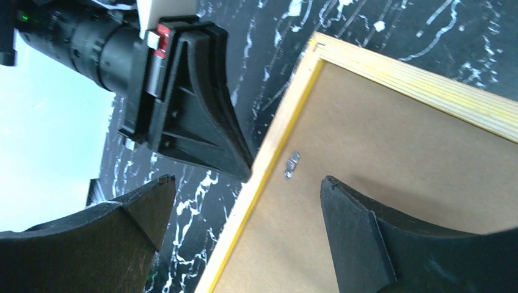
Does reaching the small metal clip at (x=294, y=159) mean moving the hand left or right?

Right

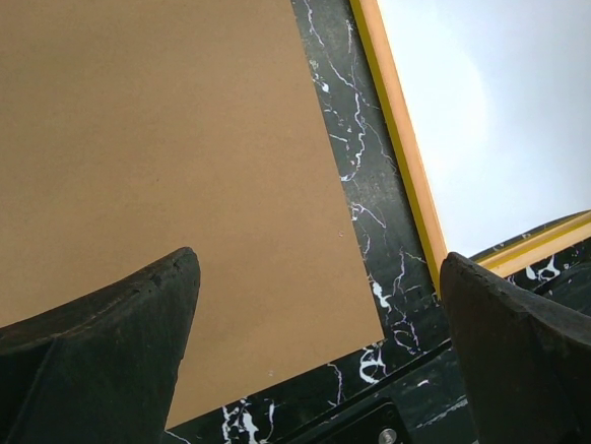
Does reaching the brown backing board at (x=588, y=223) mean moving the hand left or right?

Right

